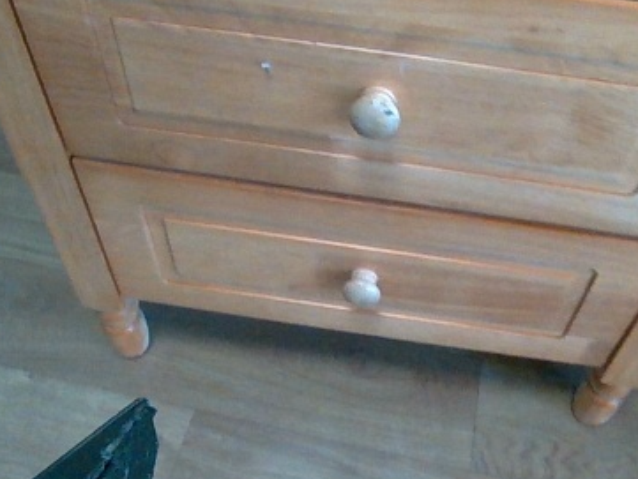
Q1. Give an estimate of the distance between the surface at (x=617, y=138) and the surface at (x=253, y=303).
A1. 28.6 cm

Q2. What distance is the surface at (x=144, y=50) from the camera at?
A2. 36.7 cm

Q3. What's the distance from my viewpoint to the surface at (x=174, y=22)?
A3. 35.1 cm

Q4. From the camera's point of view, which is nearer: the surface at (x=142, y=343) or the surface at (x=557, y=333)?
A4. the surface at (x=557, y=333)

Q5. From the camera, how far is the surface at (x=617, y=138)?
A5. 34.8 cm

